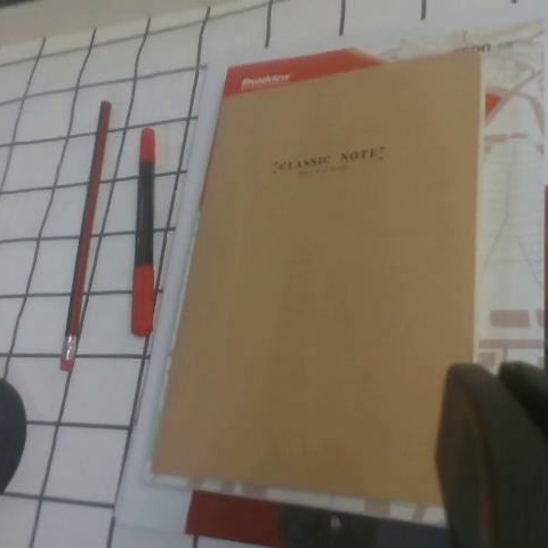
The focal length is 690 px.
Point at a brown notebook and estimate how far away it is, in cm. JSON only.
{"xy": [338, 262], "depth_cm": 31.7}
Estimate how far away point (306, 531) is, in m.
0.292
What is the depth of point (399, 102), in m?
0.337
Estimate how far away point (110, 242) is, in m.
0.420
